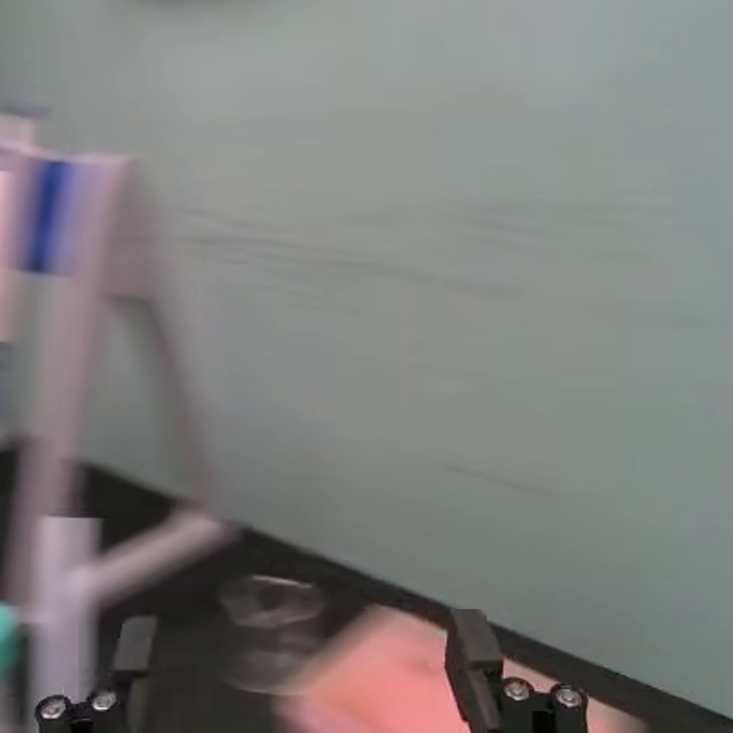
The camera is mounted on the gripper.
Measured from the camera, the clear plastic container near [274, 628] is 36.9 centimetres away.
